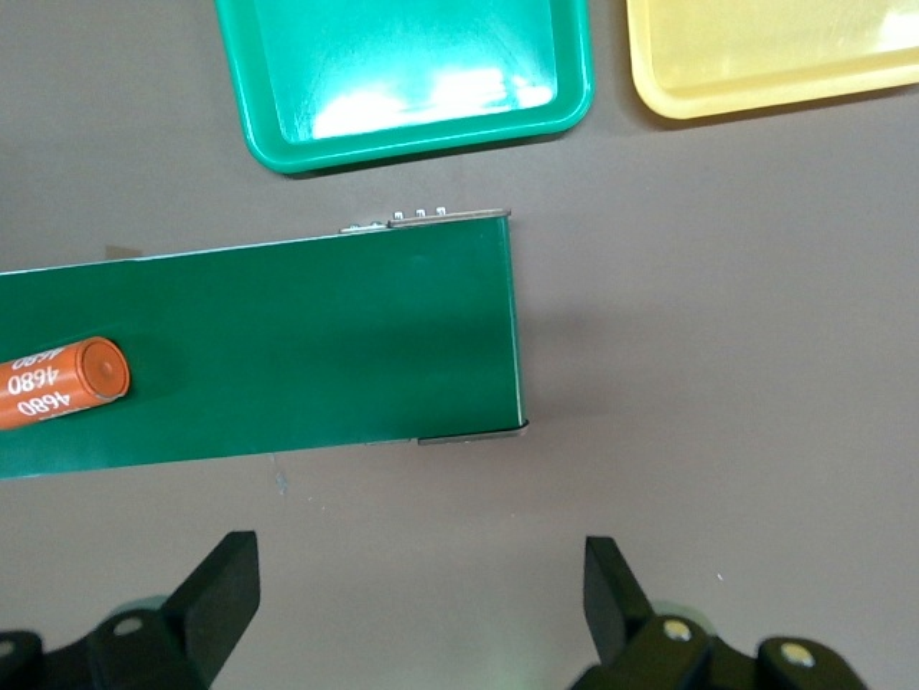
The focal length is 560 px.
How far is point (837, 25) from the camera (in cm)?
39.9
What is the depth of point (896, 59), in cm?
39.5
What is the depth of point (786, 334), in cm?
45.6
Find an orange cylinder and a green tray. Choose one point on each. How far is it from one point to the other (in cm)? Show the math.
Orange cylinder: pixel (84, 374), depth ≈ 35.3 cm
Green tray: pixel (362, 79), depth ≈ 41.1 cm
Offset across the image ≈ 27.4 cm
Depth offset = 41.1 - 35.3 = 5.8 cm
Distance = sqrt(offset across the image^2 + depth offset^2) = sqrt(27.4^2 + 5.8^2) = 28.0 cm
